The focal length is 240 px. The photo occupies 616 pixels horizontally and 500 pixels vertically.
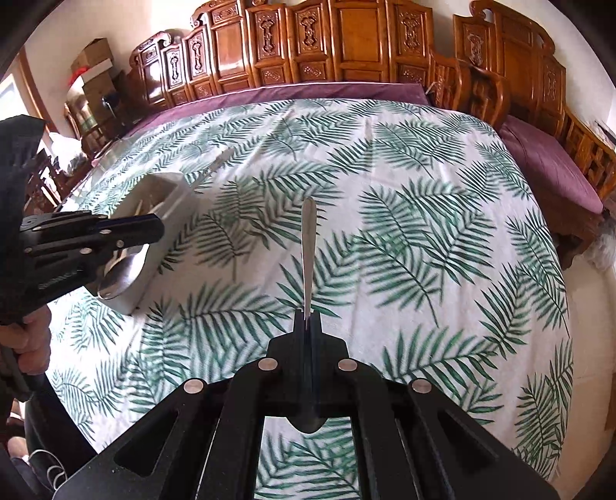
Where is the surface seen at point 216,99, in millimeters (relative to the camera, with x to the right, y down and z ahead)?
(-487, -874, 1007)

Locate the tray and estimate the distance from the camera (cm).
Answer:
(169, 215), 26.9 cm

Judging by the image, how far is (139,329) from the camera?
22.3 cm

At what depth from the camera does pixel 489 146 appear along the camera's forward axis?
1.077ft

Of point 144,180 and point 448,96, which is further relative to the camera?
point 448,96

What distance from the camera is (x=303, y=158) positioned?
344mm

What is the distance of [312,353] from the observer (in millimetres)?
91

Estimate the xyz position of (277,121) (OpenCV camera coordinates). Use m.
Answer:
(-0.061, -0.293, 0.441)

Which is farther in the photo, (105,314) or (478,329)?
(105,314)

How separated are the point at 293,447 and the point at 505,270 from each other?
0.279m

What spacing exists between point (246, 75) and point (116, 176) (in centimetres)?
94.6

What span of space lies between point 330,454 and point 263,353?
0.108 meters

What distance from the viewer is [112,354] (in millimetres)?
207

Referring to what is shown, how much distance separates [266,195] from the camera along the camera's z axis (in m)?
0.308

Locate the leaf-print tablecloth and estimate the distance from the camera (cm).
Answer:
[404, 231], 24.6 cm

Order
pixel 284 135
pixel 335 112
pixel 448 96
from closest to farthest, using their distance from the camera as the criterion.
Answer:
pixel 284 135 < pixel 335 112 < pixel 448 96

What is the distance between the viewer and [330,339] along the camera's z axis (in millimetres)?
101

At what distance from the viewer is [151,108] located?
4.046 ft

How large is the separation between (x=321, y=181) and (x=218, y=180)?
167mm
